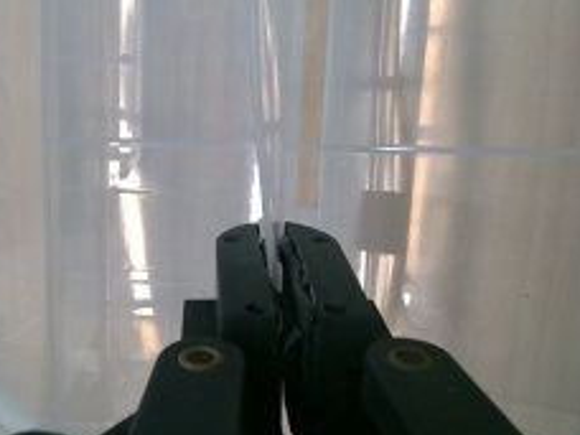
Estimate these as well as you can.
depth of the point at column 451, row 390: 6.8 cm.
the point at column 464, row 306 z-depth: 27.6 cm.
d(the point at column 202, row 431, the point at column 464, row 306): 23.6 cm.
range to the point at column 387, row 87: 27.6 cm.
